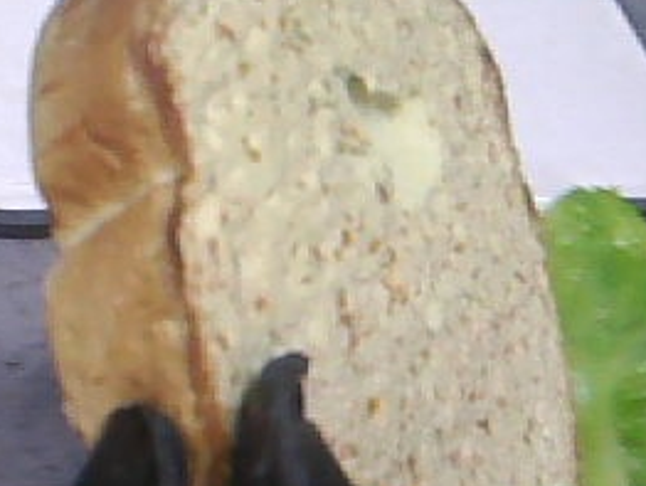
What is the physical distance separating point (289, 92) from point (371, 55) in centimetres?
1.9

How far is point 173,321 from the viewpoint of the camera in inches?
4.76

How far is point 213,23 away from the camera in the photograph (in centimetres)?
13.3

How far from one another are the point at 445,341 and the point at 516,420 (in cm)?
2.0

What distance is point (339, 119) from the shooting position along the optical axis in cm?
14.9

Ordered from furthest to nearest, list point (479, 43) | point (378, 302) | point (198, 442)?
1. point (479, 43)
2. point (378, 302)
3. point (198, 442)

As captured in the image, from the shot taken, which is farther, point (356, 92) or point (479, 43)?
point (479, 43)

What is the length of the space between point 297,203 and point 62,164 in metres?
0.027

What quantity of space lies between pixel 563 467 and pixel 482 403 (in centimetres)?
2.4

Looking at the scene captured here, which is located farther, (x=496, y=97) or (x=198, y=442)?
(x=496, y=97)

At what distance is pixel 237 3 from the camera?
0.137 metres

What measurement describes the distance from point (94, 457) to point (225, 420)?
16mm

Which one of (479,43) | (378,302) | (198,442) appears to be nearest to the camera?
(198,442)

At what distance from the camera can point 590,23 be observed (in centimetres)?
51.5

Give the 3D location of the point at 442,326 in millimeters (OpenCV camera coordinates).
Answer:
(16, 11, 160)

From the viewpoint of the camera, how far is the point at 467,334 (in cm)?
16.4

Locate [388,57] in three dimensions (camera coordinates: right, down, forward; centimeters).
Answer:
(0.8, -2.4, 15.9)

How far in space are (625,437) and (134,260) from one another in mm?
240

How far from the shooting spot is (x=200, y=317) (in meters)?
0.122

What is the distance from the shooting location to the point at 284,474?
103mm

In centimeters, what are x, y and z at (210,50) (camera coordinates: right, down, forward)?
(-1.2, -2.1, 13.2)

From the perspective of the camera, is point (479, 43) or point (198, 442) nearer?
point (198, 442)

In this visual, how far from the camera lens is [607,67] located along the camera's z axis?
500 mm
